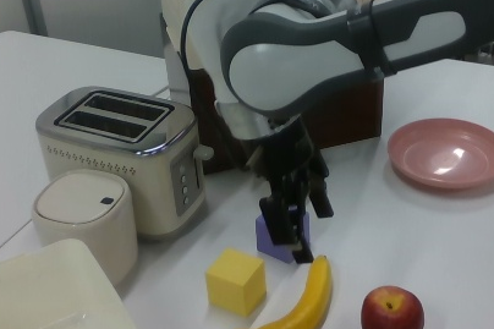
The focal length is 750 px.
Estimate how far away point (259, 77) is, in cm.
66.3
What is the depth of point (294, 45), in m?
0.647
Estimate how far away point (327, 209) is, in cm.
93.9
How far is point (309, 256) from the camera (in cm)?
86.4
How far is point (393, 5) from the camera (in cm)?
61.3
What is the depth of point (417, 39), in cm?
61.2
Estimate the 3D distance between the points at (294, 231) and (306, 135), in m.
0.110
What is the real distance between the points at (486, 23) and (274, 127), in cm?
27.5
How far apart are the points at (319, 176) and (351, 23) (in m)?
0.320
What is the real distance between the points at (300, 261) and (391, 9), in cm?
36.2
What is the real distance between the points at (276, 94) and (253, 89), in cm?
2.2
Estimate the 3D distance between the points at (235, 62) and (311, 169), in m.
0.257
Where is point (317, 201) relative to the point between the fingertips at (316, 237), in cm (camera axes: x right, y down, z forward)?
0.5, -4.2, 2.7
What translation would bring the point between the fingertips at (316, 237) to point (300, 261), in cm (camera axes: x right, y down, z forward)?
-2.5, 2.0, -4.7
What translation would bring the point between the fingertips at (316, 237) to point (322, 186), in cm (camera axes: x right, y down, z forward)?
0.9, -6.2, 0.9
